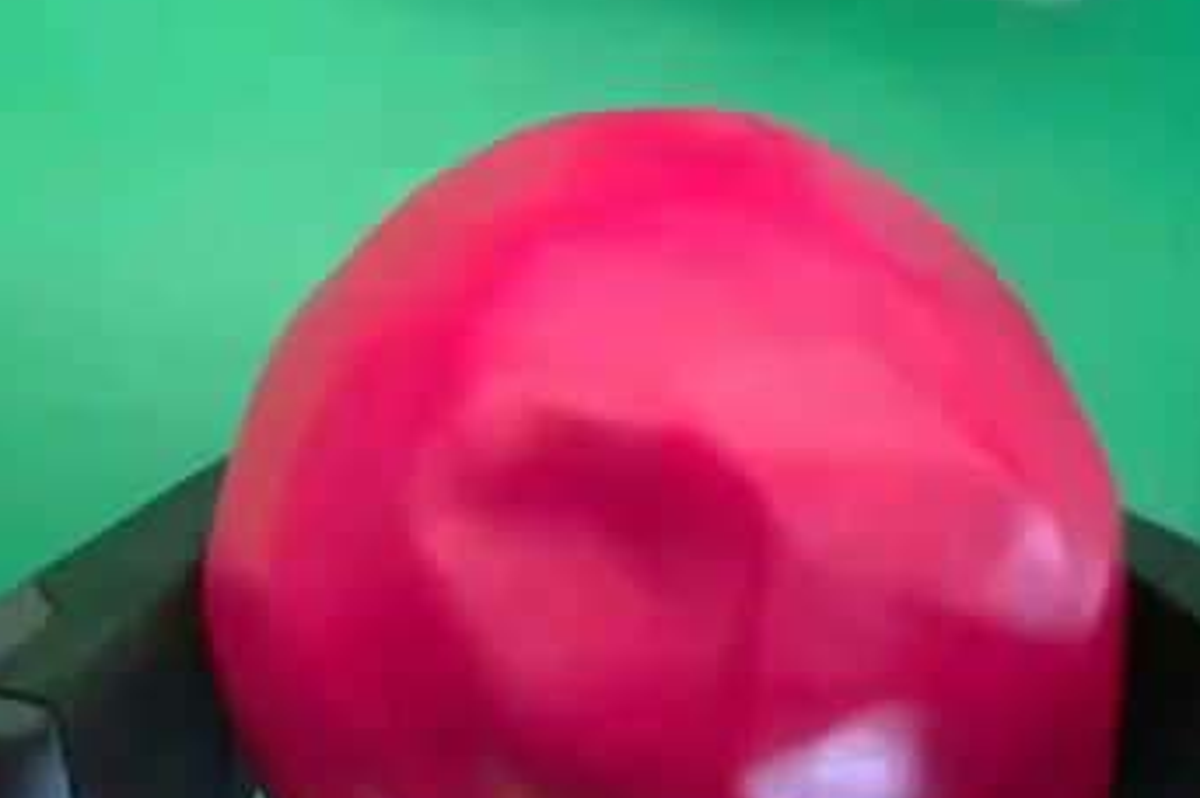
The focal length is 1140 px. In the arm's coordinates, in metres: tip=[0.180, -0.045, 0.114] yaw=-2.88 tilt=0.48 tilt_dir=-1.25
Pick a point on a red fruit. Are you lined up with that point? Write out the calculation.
Red fruit: at (669, 544)
Spot straight below the gripper: (659, 493)
Offset right in the picture ~ -0.002 m
Offset up in the picture ~ 0.000 m
Picture right, in the arm's axes = (cos(yaw), sin(yaw)) = (cos(-2.88), sin(-2.88)) = (-0.966, -0.259)
Picture up, in the arm's axes = (-sin(yaw), cos(yaw)) = (0.259, -0.966)
Move = offset right * picture right + offset up * picture up = -0.002 * (-0.966, -0.259) + 0.000 * (0.259, -0.966) = (0.002, 0.001) m
Target = tip + move = (0.180, -0.045) + (0.002, 0.001) = (0.182, -0.044) m
Distance to move = sqrt(0.002**2 + 0.001**2) = 0.002 m
Lined up (within 0.02 m)? 0.002 < 0.02, so yes
